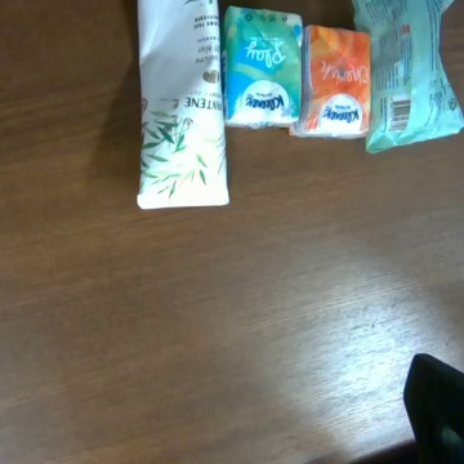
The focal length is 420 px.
Depth-wise, along the approach, the teal packet at (416, 115) lies in front of the fingers by 24.4 cm.
The arm's lateral step to align the jaws with the teal packet at (416, 115) is 15.9 cm to the right.
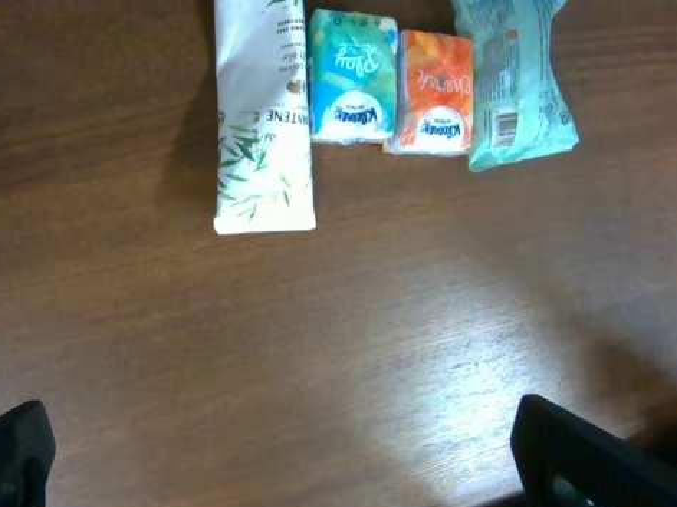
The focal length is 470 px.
Depth-wise, along the approach, the teal packet at (525, 129) lies in front of the fingers by 24.4 cm.
The arm's lateral step to align the jaws with the teal packet at (525, 129) is 15.9 cm to the right.
